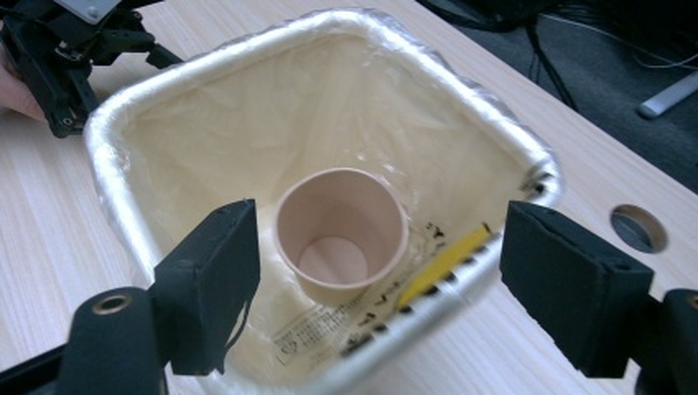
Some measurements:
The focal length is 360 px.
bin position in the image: column 316, row 120
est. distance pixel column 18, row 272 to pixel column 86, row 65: 16.7 cm
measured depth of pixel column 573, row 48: 157.8 cm
